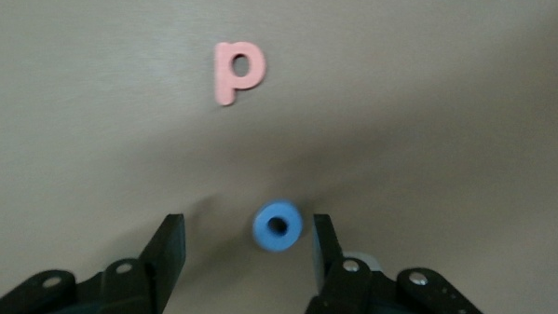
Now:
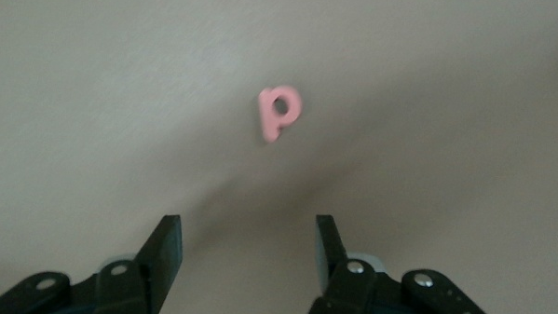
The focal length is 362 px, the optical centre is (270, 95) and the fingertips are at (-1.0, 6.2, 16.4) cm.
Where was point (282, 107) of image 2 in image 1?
[242, 67]
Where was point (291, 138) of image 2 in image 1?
[249, 106]
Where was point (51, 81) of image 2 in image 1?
out of view
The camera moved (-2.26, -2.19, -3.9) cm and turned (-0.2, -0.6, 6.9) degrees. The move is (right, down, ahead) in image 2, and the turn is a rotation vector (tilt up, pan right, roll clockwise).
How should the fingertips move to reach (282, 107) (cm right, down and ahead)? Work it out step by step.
Match in image 1: (242, 67)
Lens distortion: small
Without the rotation = (242, 67) rotated by (0.2, 0.6, -6.9) degrees = (243, 69)
Shift in x = 243 - 282 = -39 px
Pixels from centre = 243 - 270 = -27 px
Depth = (focal length * move right - pixels from centre * move ahead) / shift = (362 * (-2.26) - (-27) * (-3.9)) / (-39) = (-818.12 - 105.3) / (-39) = -923.42 / (-39) = 23.7 cm
Right of the camera = (x - centre x) * depth / focal length = (282 - 270) * 23.7 / 362 = 0.8 cm
Down from the camera = (y - centre y) * depth / focal length = (107 - 95) * 23.7 / 362 = 0.8 cm
From the fingertips = (right, down, depth) - fingertips = (0.8, 0.8, 23.7) - (-1.0, 6.2, 16.4) = (1.8, -5.4, 7.3) cm
Would the fingertips close on that exact spot? no
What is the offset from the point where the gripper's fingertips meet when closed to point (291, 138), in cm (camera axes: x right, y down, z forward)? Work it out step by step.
Match in image 1: (249, 106)
Lens distortion: small
Without the rotation = (249, 106) rotated by (0.2, 0.6, -6.9) degrees = (254, 107)
Shift in x = 254 - 291 = -37 px
Pixels from centre = 254 - 270 = -16 px
Depth = (focal length * move right - pixels from centre * move ahead) / shift = (362 * (-2.26) - (-16) * (-3.9)) / (-37) = (-818.12 - 62.4) / (-37) = -880.52 / (-37) = 23.8 cm
Right of the camera = (x - centre x) * depth / focal length = (291 - 270) * 23.8 / 362 = 1.4 cm
Down from the camera = (y - centre y) * depth / focal length = (138 - 95) * 23.8 / 362 = 2.8 cm
From the fingertips = (right, down, depth) - fingertips = (1.4, 2.8, 23.8) - (-1.0, 6.2, 16.4) = (2.4, -3.4, 7.4) cm
Would the fingertips close on that exact spot? no
